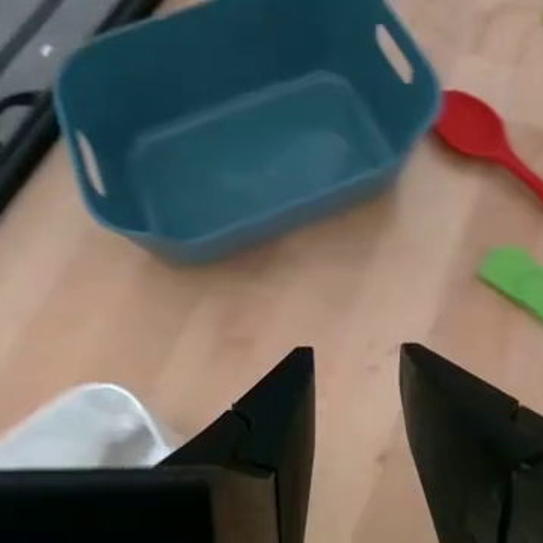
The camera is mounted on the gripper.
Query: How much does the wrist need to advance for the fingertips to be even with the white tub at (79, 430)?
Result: I'd say 9.0 centimeters.
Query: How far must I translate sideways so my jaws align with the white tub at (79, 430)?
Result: 11.6 centimeters left, roughly.
